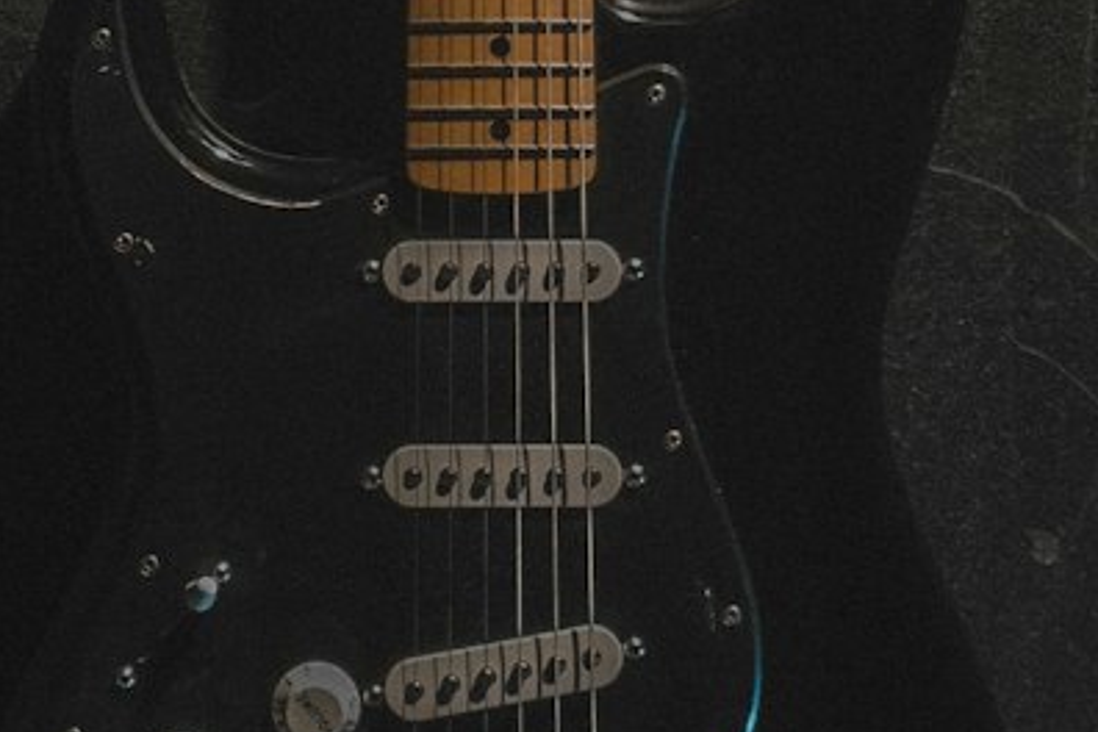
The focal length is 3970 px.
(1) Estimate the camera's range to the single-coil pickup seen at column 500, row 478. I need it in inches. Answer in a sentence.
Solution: In this image, the depth of the single-coil pickup seen at column 500, row 478 is roughly 44.8 in.
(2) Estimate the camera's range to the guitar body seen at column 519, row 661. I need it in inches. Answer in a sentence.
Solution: In this image, the depth of the guitar body seen at column 519, row 661 is roughly 44.7 in.
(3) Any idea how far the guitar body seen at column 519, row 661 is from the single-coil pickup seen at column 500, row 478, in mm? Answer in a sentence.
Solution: Measured in 3D, the distance from the guitar body seen at column 519, row 661 to the single-coil pickup seen at column 500, row 478 is 53 mm.
